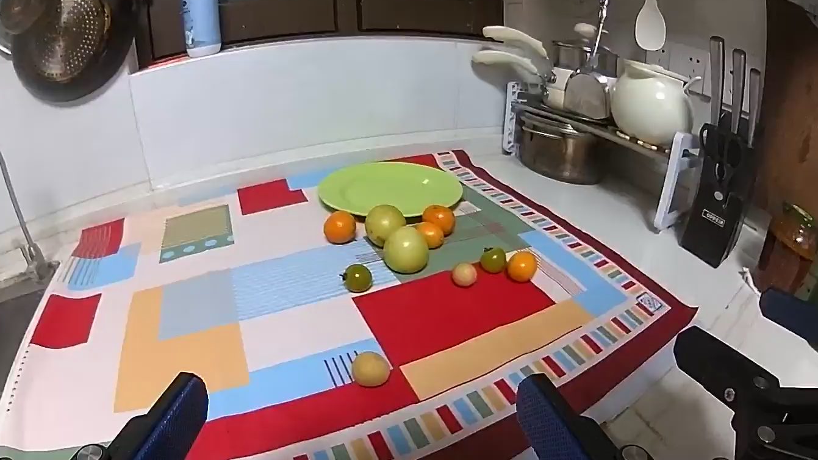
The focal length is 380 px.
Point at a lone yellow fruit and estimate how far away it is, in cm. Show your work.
Pixel: (371, 369)
Opposite edges: (351, 366), (390, 373)
Apparent size = sqrt((390 - 351)^2 + (373 - 366)^2) = 40 px
True size: about 2.9 cm
Distance from the camera = focal length * true size / apparent size = 380 * 2.9 / 40 = 27.6 cm
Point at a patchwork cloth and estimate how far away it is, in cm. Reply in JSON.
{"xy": [299, 331], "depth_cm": 33.5}
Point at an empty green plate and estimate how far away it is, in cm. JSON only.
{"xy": [389, 188], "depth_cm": 59.5}
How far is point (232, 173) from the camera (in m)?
0.59
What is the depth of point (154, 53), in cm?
49.8
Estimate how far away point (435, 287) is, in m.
0.38
